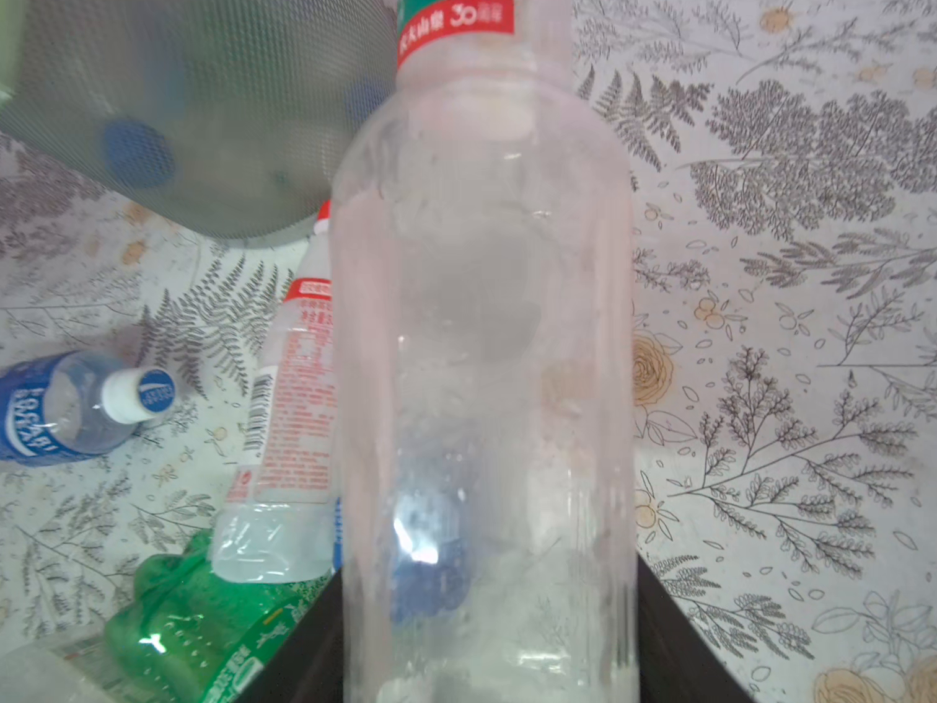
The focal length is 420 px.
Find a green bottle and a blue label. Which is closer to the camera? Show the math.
Green bottle: pixel (201, 629), depth ≈ 18.5 cm
Blue label: pixel (7, 422), depth ≈ 23.2 cm
Comparison: 18.5 < 23.2
Closer: green bottle
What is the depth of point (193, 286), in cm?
31.3
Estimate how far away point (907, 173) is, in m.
0.240
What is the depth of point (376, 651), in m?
0.067
